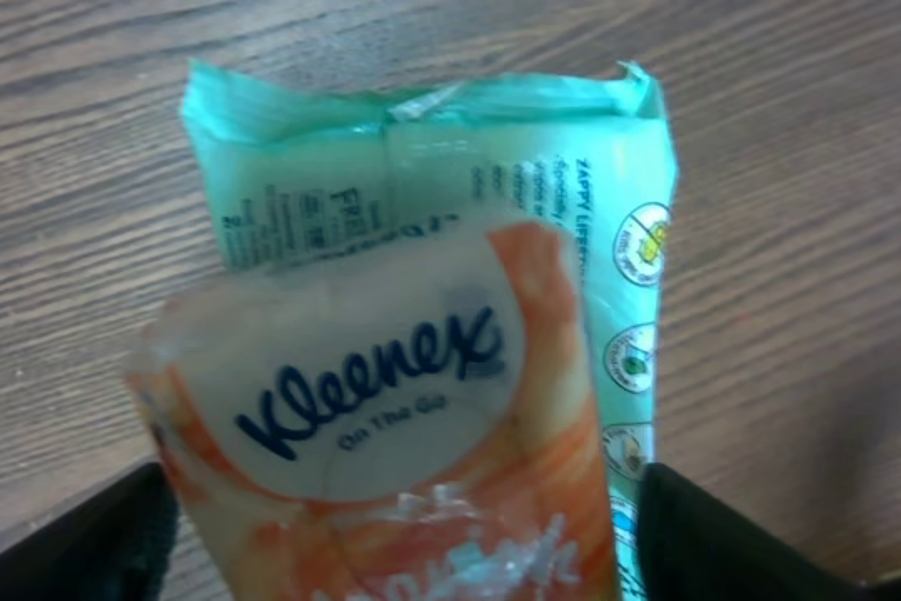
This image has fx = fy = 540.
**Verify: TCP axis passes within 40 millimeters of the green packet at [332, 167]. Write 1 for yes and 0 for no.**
0

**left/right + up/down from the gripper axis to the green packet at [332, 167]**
9 millimeters left, then 55 millimeters up

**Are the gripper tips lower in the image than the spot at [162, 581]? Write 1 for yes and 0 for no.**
0

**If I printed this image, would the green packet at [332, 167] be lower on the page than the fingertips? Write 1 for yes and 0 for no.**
0

